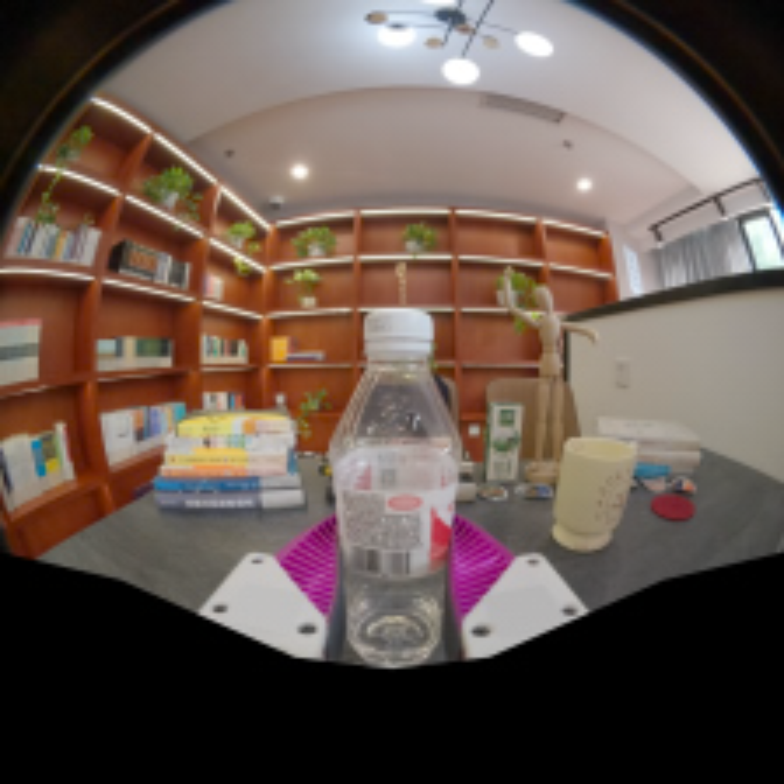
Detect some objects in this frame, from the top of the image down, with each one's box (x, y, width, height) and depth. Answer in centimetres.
1. green potted plant: [228, 220, 28, 28]; 197.4 cm
2. green potted plant: [402, 224, 36, 32]; 226.5 cm
3. green potted plant: [290, 228, 46, 31]; 232.6 cm
4. wooden mannequin figure: [504, 266, 94, 217]; 44.5 cm
5. green potted plant: [284, 270, 38, 38]; 242.2 cm
6. green potted plant: [298, 388, 34, 53]; 259.4 cm
7. green white box: [486, 402, 39, 81]; 46.5 cm
8. book: [154, 490, 150, 18]; 37.7 cm

